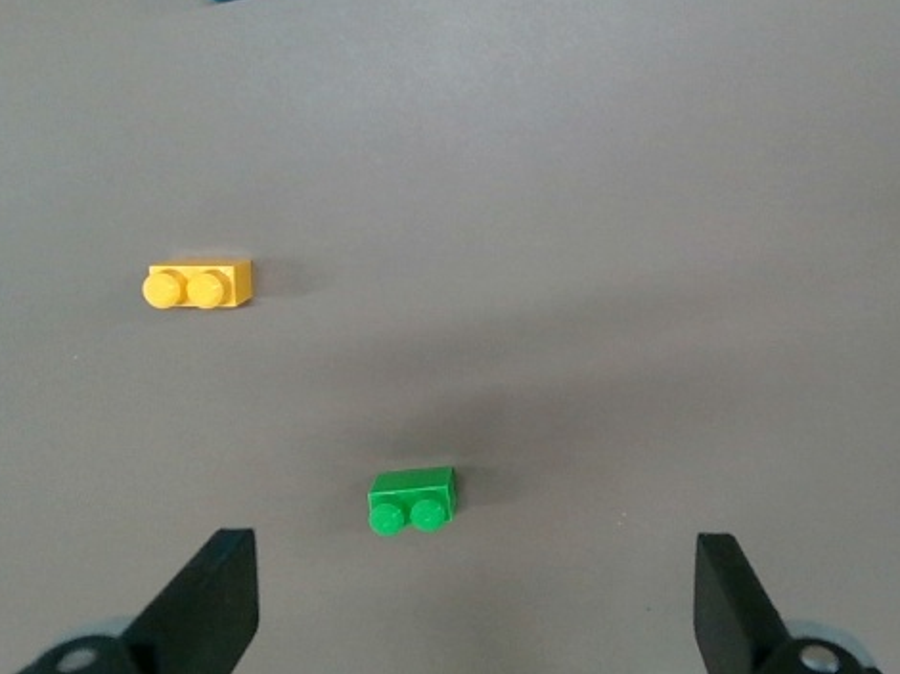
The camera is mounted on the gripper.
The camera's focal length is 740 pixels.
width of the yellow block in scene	0.036 m
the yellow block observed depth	0.534 m
